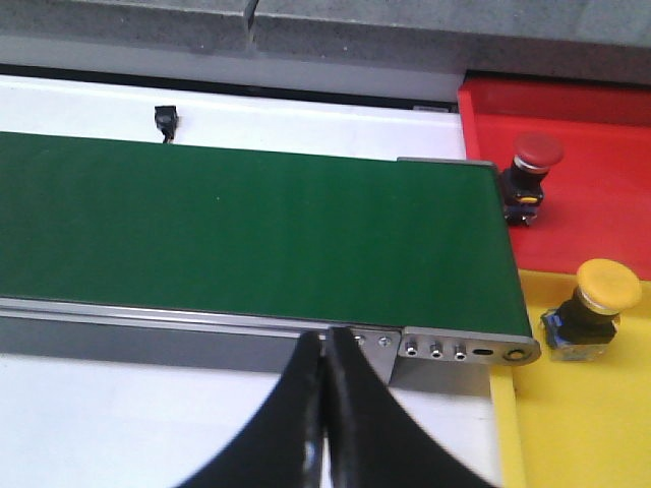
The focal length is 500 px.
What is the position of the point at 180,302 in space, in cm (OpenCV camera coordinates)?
(-8.5, 4.2, 30.0)

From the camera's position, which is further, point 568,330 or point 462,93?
point 462,93

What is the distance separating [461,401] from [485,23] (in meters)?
0.35

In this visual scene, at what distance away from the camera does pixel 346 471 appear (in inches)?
2.57

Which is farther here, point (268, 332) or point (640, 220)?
point (640, 220)

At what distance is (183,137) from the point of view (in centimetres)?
51.2

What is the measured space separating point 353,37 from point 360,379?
1.499ft

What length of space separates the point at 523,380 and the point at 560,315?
51 millimetres

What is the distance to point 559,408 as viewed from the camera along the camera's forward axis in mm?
333

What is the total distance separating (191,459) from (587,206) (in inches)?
15.37

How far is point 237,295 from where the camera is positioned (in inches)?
11.97

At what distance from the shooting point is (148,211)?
0.35 metres

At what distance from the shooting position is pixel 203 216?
1.133 ft

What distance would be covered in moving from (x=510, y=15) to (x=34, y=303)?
1.583 feet

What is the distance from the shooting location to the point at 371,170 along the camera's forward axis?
38.1cm

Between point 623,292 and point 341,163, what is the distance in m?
0.20

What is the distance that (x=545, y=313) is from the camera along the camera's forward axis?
362 millimetres

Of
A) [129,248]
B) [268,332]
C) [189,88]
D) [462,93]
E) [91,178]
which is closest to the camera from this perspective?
[268,332]

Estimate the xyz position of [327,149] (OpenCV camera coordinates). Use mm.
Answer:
(5, -83, 506)

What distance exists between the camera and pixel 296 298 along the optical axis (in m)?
0.30

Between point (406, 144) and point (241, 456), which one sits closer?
point (241, 456)

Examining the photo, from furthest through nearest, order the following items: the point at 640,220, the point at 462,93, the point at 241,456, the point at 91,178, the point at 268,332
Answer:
1. the point at 462,93
2. the point at 640,220
3. the point at 91,178
4. the point at 268,332
5. the point at 241,456

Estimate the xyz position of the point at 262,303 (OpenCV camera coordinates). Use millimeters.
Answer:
(-36, 43, 301)
